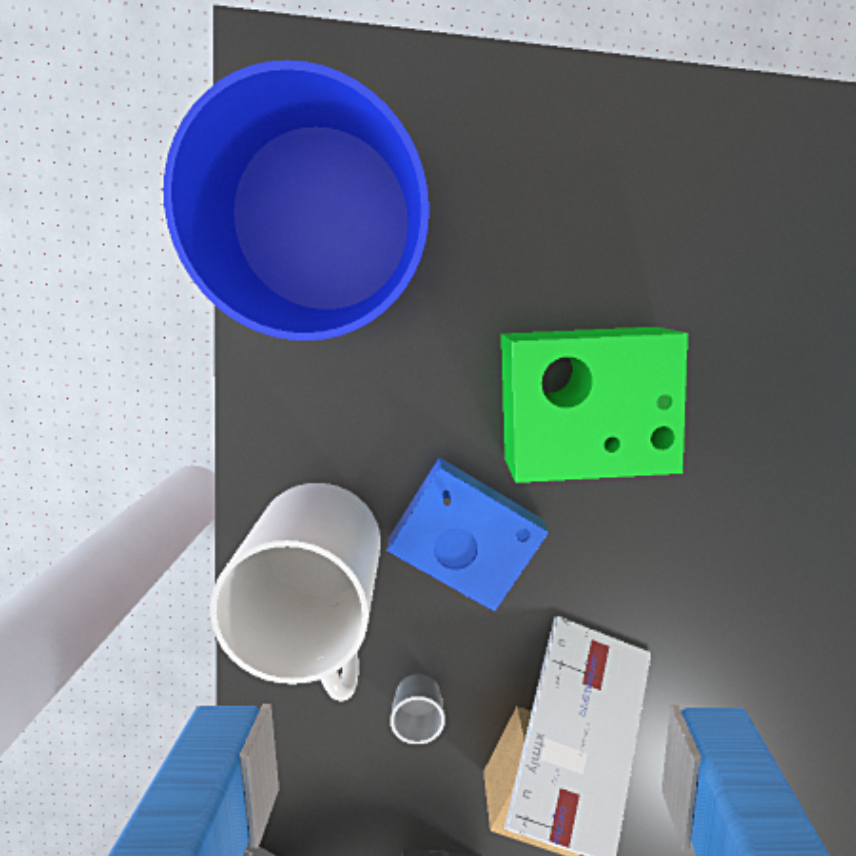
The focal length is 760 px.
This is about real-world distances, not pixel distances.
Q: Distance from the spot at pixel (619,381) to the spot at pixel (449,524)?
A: 13.6 centimeters.
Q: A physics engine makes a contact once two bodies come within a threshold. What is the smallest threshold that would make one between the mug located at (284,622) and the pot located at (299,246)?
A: 9.7 centimeters.
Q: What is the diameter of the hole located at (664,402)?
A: 0.9 centimeters.
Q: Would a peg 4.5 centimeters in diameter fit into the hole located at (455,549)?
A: No.
